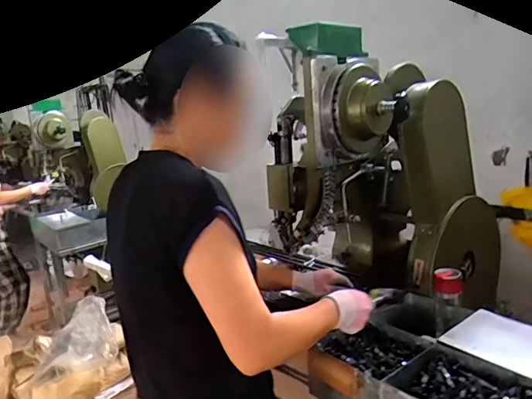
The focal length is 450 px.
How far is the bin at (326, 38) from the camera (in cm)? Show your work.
Edge pixels: (287, 36), (362, 42)
True size ≈ 17.6 cm
Apparent size = √((362 − 287)² + (42 − 36)²) = 75 px
Distance from the camera = focal length × true size / apparent size = 450 × 17.6 / 75 = 105.6 cm
